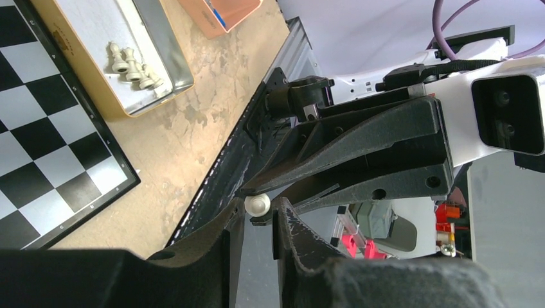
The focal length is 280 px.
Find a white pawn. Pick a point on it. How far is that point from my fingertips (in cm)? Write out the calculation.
Where the fingertips would meet: at (262, 203), depth ≈ 14.8 cm
White pawn: at (119, 67), depth ≈ 32.2 cm
Ahead = object depth − fingertip depth = 32.2 − 14.8 = 17.4 cm
Right of the fingertips ≈ -17.7 cm
Down from the fingertips ≈ -13.1 cm
Total distance = √(ahead² + right² + down²) = √(17.4² + (-17.7)² + (-13.1)²) = 28.1 cm
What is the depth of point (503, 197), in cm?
240.8
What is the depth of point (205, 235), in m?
0.09
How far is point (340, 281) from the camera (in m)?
0.03
